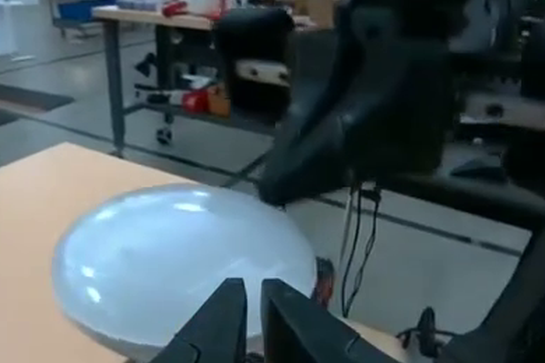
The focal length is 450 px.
[request] What forward distance along the tool axis separates the fingertips from the white dome? A rough figure will do. Don't use digits.
[reply] fifty-nine millimetres
[request] is the white dome left of the jaws
[reply] yes
